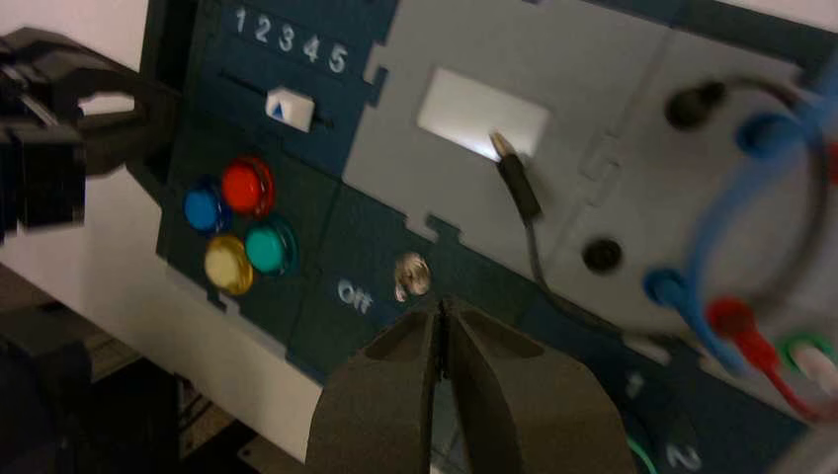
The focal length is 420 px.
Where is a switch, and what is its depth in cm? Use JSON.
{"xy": [289, 106], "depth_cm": 18.1}
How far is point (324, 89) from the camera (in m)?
0.189
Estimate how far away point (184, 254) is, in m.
0.247
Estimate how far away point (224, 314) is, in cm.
24.4
